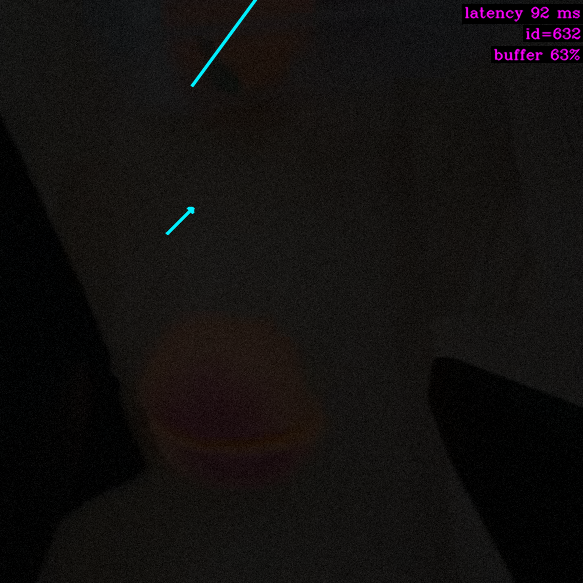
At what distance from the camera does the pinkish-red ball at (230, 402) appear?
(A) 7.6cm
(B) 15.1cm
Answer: B
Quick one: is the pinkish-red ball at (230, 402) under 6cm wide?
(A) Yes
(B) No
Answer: A
